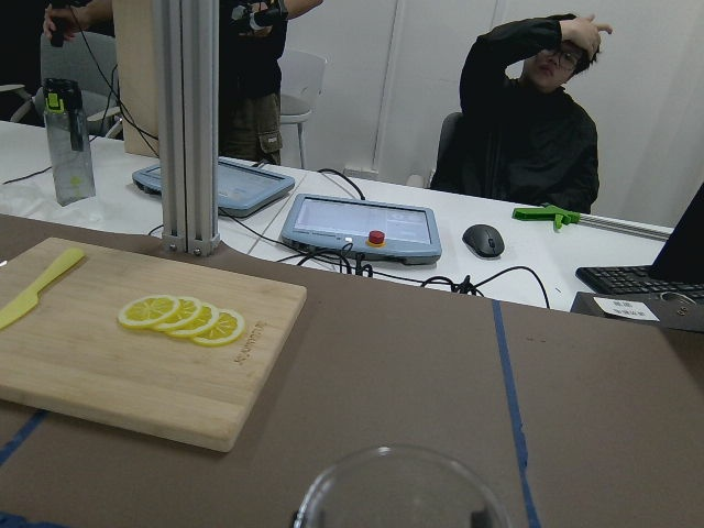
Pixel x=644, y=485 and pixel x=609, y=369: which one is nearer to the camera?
Pixel x=644, y=485.

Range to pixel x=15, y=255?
61.2 cm.

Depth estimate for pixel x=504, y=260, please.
100.9 cm.

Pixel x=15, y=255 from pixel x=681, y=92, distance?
261.4 cm.

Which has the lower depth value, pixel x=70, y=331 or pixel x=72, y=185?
Pixel x=70, y=331.

